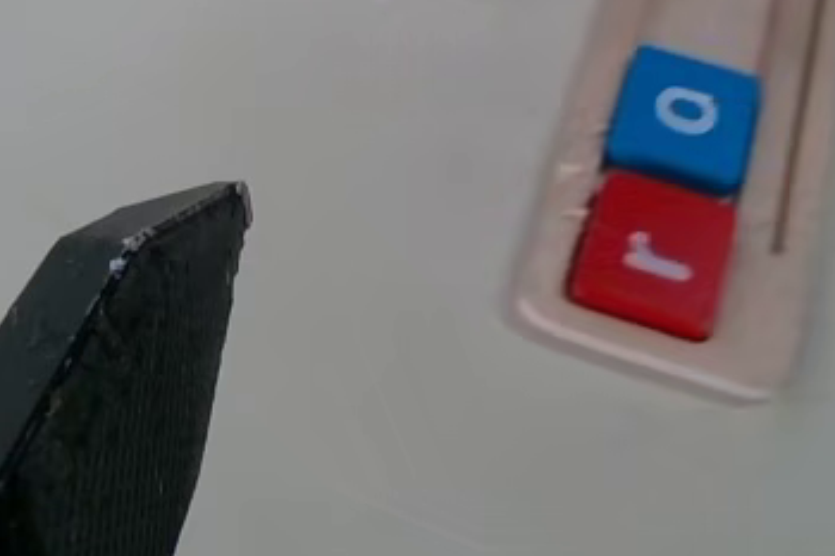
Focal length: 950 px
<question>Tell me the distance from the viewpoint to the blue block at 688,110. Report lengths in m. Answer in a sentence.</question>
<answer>From the lens, the blue block at 688,110 is about 0.209 meters away.</answer>
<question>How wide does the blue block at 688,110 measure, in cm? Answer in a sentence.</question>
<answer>A grasp on the blue block at 688,110 requires a jaw opening of about 3.0 centimeters.</answer>
